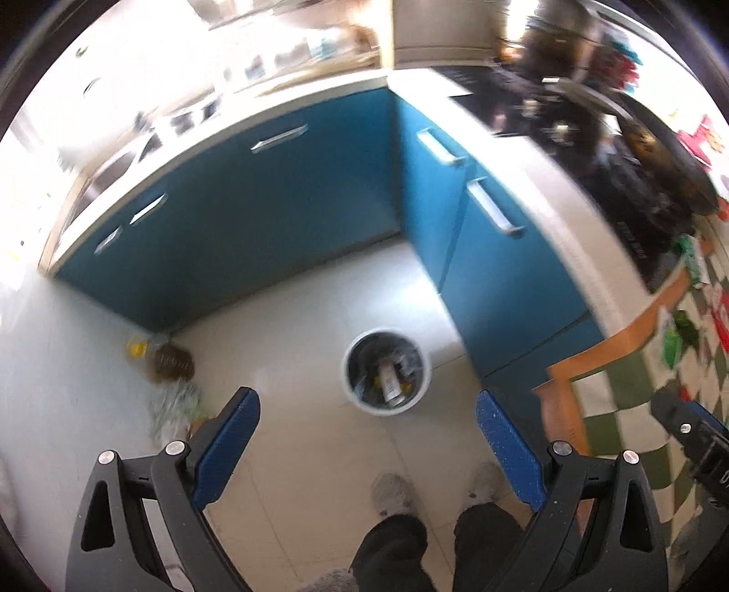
Operator: which of the tiled floor seen at (291, 364) and the spot at (505, 90) does the camera see from farther away
(1) the spot at (505, 90) (2) the tiled floor seen at (291, 364)
Robot: 2
Operator: Guess how far the blue cabinets seen at (255, 218) is from the lens.
(1) 126.1 cm (2) 81.9 cm
Robot: 2
Operator: depth from camera for the spot at (305, 359)
(1) 105.5 cm (2) 162.8 cm
Robot: 1
Operator: Which one is less deep in the scene, the spot at (512, 364) or the spot at (565, 359)?
(1) the spot at (565, 359) (2) the spot at (512, 364)
Robot: 1
Operator: the spot at (157, 185) vs the spot at (269, 247), which is further away
(1) the spot at (157, 185) (2) the spot at (269, 247)
Robot: 2
Operator: If you measured straight from the blue cabinets seen at (255, 218) to the tiled floor seen at (291, 364) with a ruler, what would you get?
(1) 85.7 cm (2) 56.5 cm (3) 37.3 cm (4) 24.6 cm
Robot: 2
